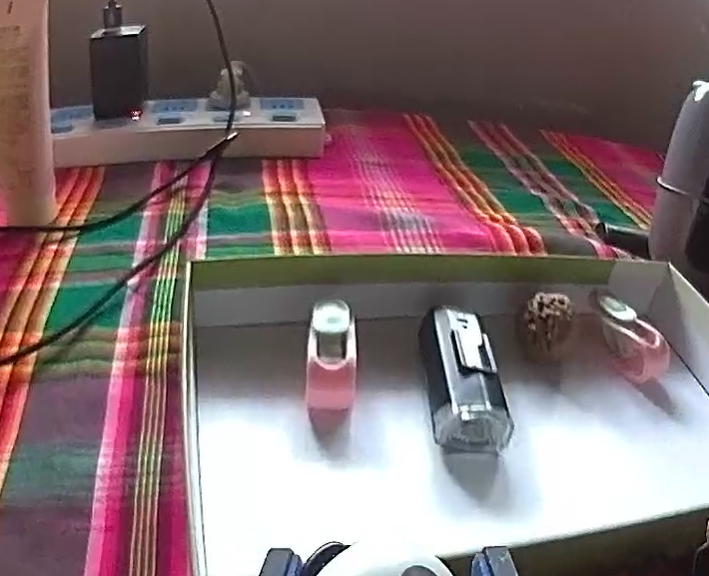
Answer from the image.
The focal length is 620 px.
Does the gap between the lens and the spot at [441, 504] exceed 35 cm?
Nope

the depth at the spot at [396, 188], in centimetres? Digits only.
41.2

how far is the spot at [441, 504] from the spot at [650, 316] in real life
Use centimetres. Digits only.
18.3

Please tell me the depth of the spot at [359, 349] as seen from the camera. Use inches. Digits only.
10.2

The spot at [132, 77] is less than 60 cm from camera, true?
Yep

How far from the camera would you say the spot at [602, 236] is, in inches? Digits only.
15.5

